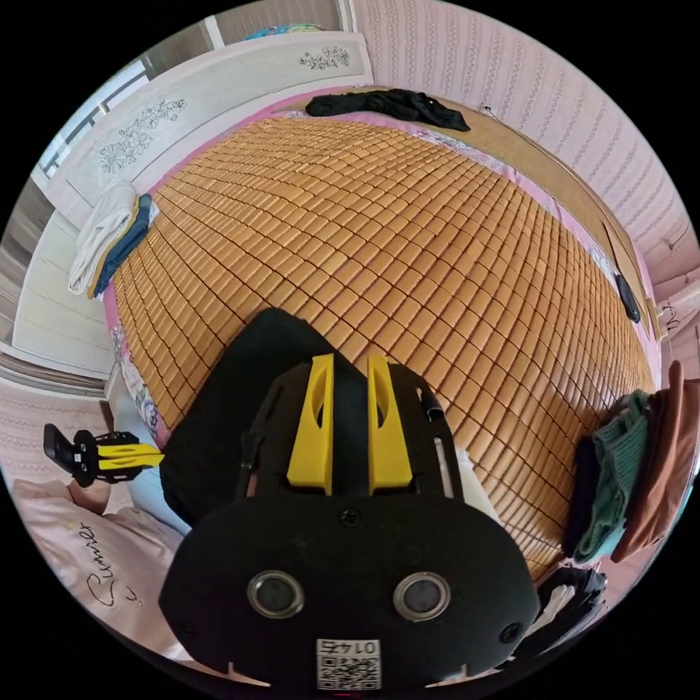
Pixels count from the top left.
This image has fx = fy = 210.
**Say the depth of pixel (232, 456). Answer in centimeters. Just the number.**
20.8

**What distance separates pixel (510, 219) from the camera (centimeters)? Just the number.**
27.8

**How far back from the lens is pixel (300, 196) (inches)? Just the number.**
12.4

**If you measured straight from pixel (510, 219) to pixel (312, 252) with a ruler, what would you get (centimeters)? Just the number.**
39.7

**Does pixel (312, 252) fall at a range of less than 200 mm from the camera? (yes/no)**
No.

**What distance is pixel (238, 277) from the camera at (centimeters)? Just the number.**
28.0

